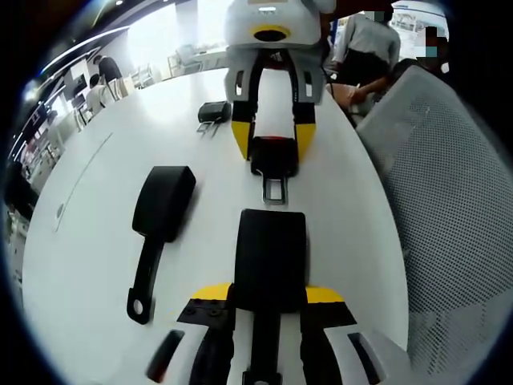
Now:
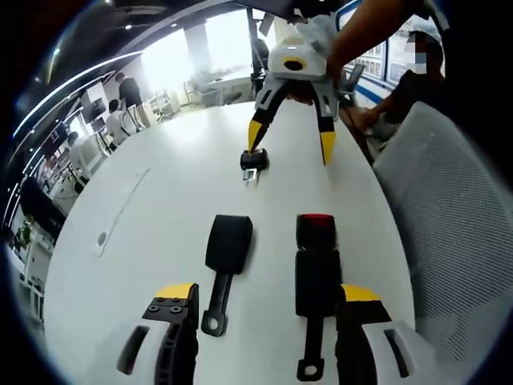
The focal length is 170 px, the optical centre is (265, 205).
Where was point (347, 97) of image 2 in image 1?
[334, 77]
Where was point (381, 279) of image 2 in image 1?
[367, 261]
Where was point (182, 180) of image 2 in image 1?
[137, 140]
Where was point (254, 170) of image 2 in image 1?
[211, 122]
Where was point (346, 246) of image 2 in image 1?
[319, 212]
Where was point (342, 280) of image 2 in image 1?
[312, 259]
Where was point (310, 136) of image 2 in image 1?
[285, 95]
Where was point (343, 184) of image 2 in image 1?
[318, 141]
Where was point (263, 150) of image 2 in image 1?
[226, 102]
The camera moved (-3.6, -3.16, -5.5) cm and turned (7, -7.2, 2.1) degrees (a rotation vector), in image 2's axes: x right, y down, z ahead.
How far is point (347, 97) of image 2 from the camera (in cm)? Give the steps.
Same point in image 1: (334, 77)
Lens distortion: too large to triangulate
Estimated depth ≈ 134.7 cm
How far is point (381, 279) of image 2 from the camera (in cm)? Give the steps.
Same point in image 1: (367, 261)
Lens distortion: too large to triangulate
Estimated depth ≈ 16.8 cm
